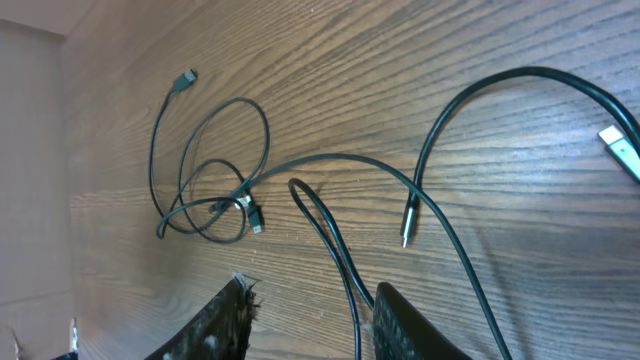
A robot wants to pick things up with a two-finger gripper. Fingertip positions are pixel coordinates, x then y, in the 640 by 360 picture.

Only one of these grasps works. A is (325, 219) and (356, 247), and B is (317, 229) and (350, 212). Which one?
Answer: B

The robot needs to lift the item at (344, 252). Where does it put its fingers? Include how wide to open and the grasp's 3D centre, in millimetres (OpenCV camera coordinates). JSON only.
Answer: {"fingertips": [[326, 248], [353, 223]], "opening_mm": 37, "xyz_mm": [18, 48, 267]}

